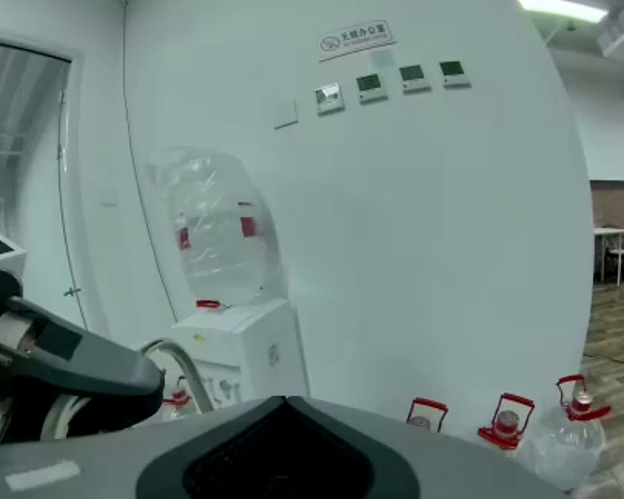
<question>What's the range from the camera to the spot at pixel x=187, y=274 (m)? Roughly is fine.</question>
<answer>0.59 metres</answer>
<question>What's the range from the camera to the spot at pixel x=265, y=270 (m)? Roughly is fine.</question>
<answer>0.69 metres</answer>
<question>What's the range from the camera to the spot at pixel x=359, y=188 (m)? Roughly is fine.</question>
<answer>0.67 metres</answer>
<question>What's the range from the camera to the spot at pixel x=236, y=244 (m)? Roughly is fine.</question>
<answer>0.60 metres</answer>
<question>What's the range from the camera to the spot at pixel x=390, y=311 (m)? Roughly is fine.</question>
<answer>0.67 metres</answer>
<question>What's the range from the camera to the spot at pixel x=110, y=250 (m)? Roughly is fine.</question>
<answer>0.93 metres</answer>
